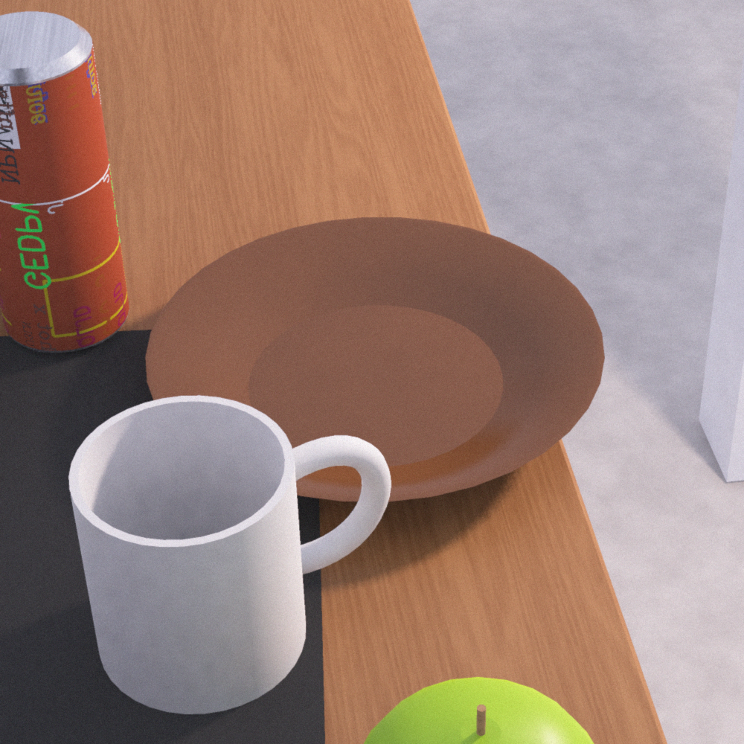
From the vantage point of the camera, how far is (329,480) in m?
0.646

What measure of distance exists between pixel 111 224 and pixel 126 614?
20.6 cm

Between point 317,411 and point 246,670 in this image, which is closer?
point 246,670

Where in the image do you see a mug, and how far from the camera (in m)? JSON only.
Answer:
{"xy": [215, 587], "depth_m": 0.543}

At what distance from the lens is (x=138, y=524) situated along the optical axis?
0.607 meters

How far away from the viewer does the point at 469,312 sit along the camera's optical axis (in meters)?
0.734

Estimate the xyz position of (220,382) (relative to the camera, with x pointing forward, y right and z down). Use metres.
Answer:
(0.698, -0.060, 0.004)

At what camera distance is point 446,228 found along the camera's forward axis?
75.4 cm

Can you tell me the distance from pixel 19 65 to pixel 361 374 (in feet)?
0.592

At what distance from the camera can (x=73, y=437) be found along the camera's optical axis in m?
0.688

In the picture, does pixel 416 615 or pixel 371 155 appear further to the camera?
pixel 371 155

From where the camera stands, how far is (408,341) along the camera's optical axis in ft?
2.373

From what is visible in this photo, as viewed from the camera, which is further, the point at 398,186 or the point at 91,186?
the point at 398,186

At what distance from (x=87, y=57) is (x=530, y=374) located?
21.1 cm

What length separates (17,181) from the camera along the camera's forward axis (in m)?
0.671

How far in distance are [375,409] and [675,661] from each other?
1.165 m

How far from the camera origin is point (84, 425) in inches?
27.30

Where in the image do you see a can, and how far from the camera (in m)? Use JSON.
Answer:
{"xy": [56, 190], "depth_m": 0.676}

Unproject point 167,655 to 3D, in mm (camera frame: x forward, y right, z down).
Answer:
(561, -65, 91)
